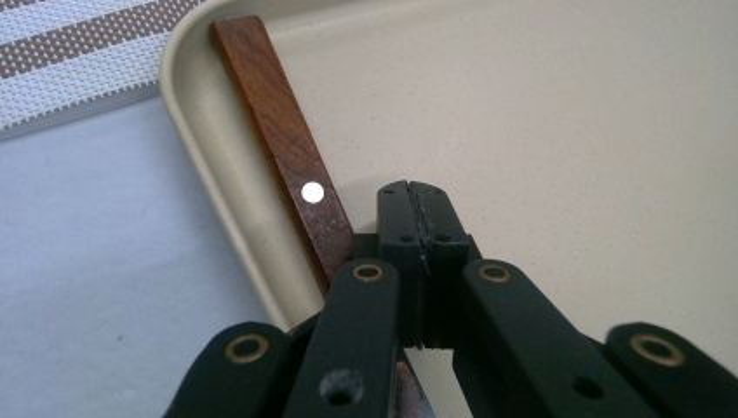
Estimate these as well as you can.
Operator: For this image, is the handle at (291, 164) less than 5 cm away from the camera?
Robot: no
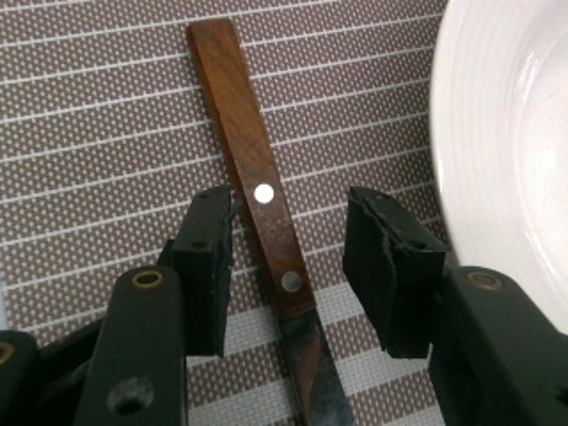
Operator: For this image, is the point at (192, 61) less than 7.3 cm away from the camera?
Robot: no
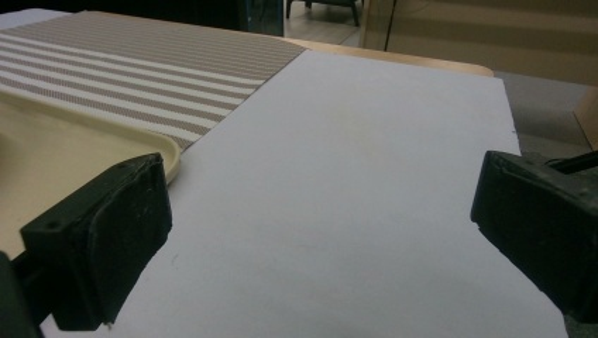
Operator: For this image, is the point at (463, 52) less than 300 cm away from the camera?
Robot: yes
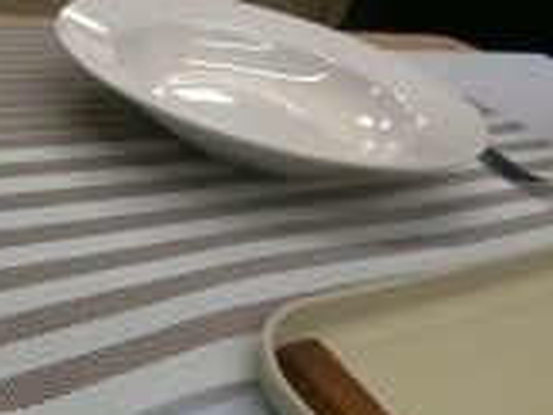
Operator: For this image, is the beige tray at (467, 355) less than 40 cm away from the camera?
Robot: yes
